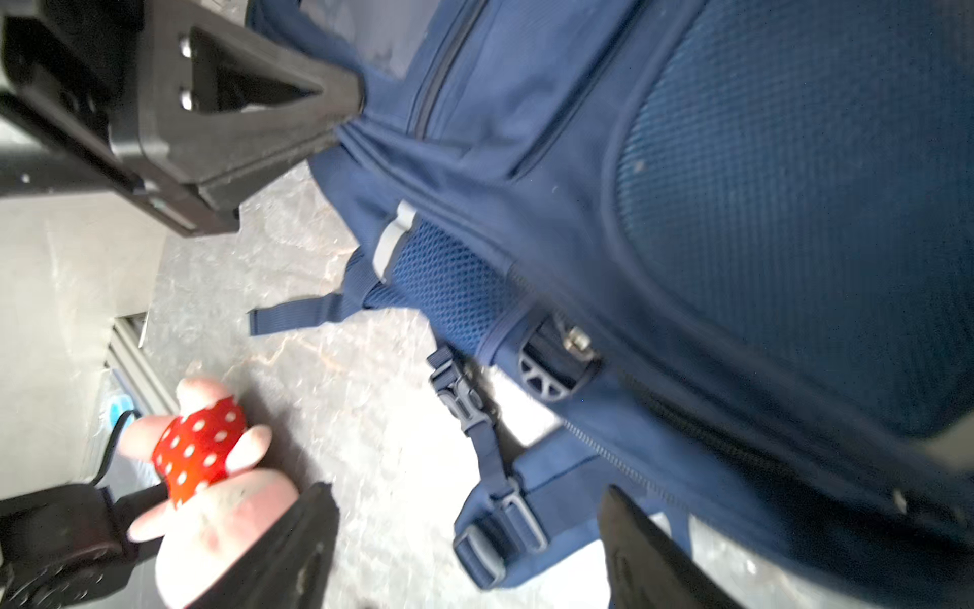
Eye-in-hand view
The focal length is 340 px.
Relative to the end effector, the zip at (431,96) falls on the left.
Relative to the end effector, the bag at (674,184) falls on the right.
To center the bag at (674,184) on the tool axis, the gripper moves 6.4 centimeters right and 7.1 centimeters up.
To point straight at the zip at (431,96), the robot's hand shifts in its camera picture up.
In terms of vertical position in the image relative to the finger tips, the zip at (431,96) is further up.
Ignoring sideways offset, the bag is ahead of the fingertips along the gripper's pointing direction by 4.6 centimeters.
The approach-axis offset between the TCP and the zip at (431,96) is 10.0 centimeters.
